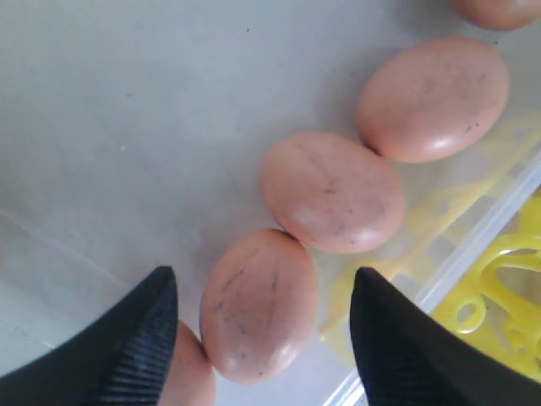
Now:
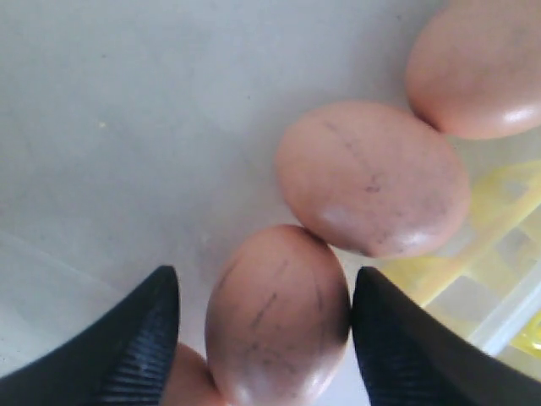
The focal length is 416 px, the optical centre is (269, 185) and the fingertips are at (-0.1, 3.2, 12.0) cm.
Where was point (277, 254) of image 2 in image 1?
[261, 251]
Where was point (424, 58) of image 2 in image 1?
[367, 102]
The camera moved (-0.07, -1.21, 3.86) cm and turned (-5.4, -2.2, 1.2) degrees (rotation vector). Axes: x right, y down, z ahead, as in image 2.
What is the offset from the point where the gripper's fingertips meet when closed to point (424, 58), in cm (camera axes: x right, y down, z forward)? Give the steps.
Match in image 1: (367, 102)
Lens distortion: small
Without the rotation = (367, 102) rotated by (5.4, 2.2, -1.2) degrees = (384, 57)
Shift in x = 384 - 424 = -40 px
Pixels from centre = 384 - 269 = 115 px
Depth = (focal length * move right - pixels from centre * move ahead) / shift = (416 * (-0.07) - 115 * 3.86) / (-40) = (-29.12 - 443.9) / (-40) = -473.02 / (-40) = 11.8 cm
Right of the camera = (x - centre x) * depth / focal length = (424 - 269) * 11.8 / 416 = 4.4 cm
Down from the camera = (y - centre y) * depth / focal length = (58 - 185) * 11.8 / 416 = -3.6 cm
From the fingertips = (right, down, depth) - fingertips = (4.4, -3.6, 11.8) - (-0.1, 3.2, 12.0) = (4.5, -6.8, -0.2) cm
Would closing now pinch that exact spot? no
